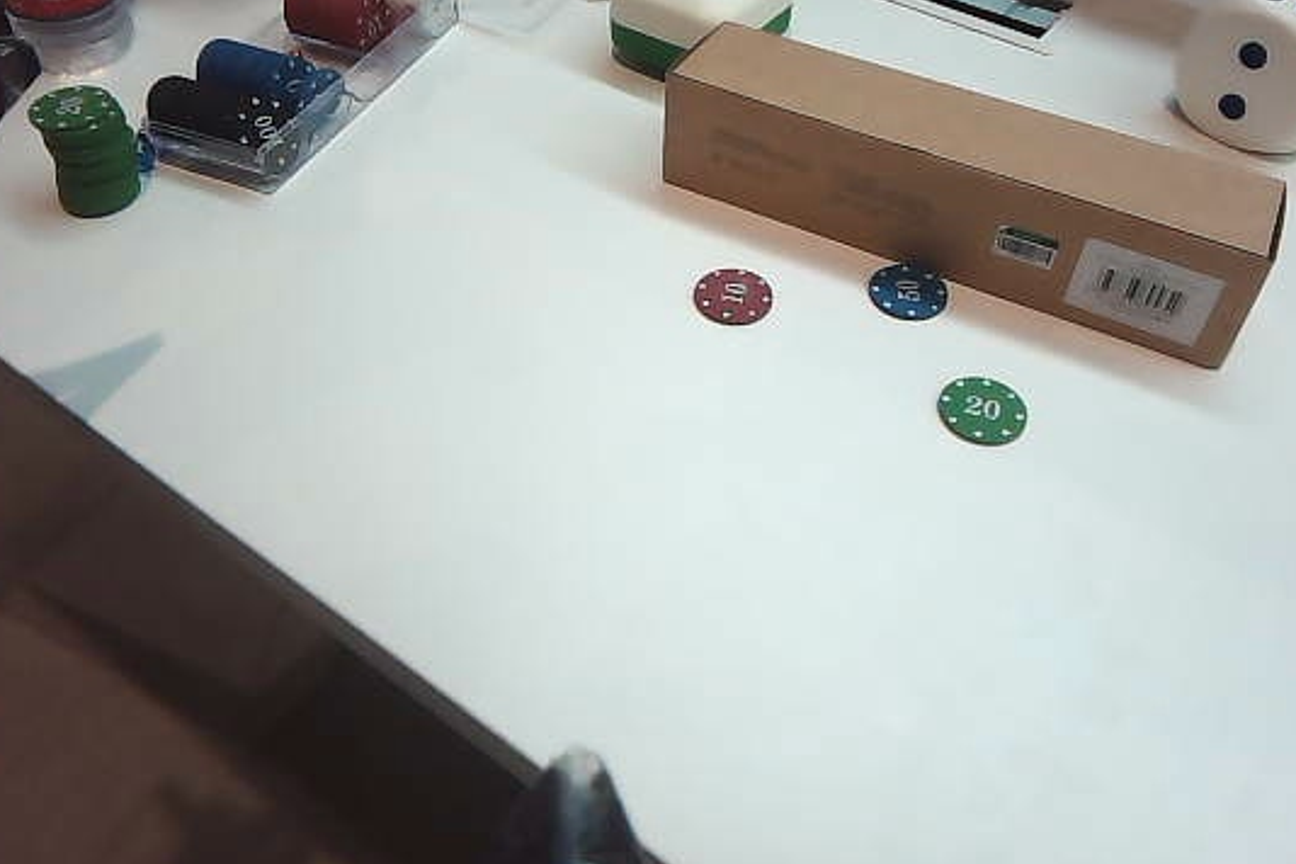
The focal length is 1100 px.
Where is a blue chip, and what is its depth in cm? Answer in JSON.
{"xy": [911, 292], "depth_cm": 54.3}
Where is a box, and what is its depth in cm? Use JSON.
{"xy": [1137, 239], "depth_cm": 49.1}
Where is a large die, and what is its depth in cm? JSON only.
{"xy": [1277, 57], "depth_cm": 59.7}
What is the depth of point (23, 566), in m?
1.203
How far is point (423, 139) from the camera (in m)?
0.624
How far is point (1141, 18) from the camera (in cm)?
74.4
